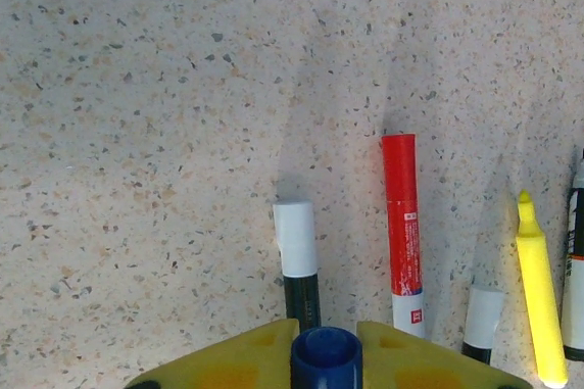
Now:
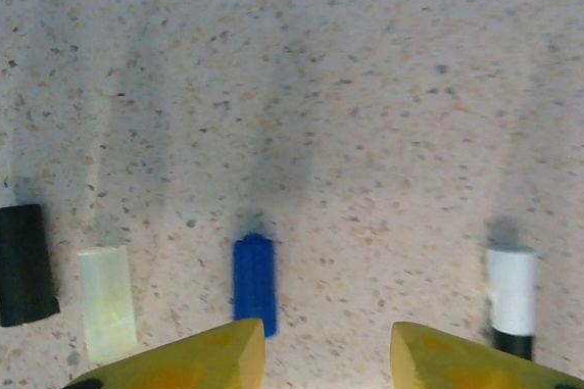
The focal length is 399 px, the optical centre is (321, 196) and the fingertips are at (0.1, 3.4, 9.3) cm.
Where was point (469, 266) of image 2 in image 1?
[259, 222]
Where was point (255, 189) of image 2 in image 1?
[19, 159]
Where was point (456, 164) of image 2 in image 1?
[239, 128]
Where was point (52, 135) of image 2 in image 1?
out of view
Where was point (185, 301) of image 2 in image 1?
out of view
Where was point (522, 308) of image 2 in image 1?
[303, 253]
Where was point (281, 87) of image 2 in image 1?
[39, 49]
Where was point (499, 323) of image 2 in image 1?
[287, 269]
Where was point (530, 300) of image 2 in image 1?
[310, 245]
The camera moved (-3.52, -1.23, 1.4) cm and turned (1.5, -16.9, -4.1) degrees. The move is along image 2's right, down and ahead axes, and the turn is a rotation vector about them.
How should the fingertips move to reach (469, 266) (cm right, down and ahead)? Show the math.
Same point in image 1: (259, 222)
Lens distortion: small
Corrected for the turn = (259, 222) rotated by (-1.5, 16.9, 4.1) degrees = (375, 232)
Disparity in x = 375 - 469 = -94 px
Pixels from centre = 375 - 321 = 54 px
Depth = (focal length * move right - pixels from centre * move ahead) / disparity = (399 * (-3.52) - 54 * 1.4) / (-94) = (-1404.48 - 75.6) / (-94) = -1480.08 / (-94) = 15.7 cm
Right of the camera = (x - centre x) * depth / focal length = (469 - 321) * 15.7 / 399 = 5.8 cm
Down from the camera = (y - centre y) * depth / focal length = (266 - 196) * 15.7 / 399 = 2.8 cm
Offset = (right, down, depth) - fingertips = (5.8, 2.8, 15.7) - (0.1, 3.4, 9.3) = (5.7, -0.6, 6.4) cm
Would the fingertips close on that exact spot? no
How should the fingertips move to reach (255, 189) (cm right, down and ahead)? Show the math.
Same point in image 1: (19, 159)
Lens distortion: small
Corrected for the turn = (19, 159) rotated by (-1.5, 16.9, 4.1) degrees = (177, 160)
Disparity in x = 177 - 255 = -78 px
Pixels from centre = 177 - 321 = -144 px
Depth = (focal length * move right - pixels from centre * move ahead) / disparity = (399 * (-3.52) - (-144) * 1.4) / (-78) = (-1404.48 - (-201.6)) / (-78) = -1202.88 / (-78) = 15.4 cm
Right of the camera = (x - centre x) * depth / focal length = (255 - 321) * 15.4 / 399 = -2.5 cm
Down from the camera = (y - centre y) * depth / focal length = (189 - 196) * 15.4 / 399 = -0.3 cm
Offset = (right, down, depth) - fingertips = (-2.5, -0.3, 15.4) - (0.1, 3.4, 9.3) = (-2.6, -3.7, 6.1) cm
Would the fingertips close on that exact spot? no
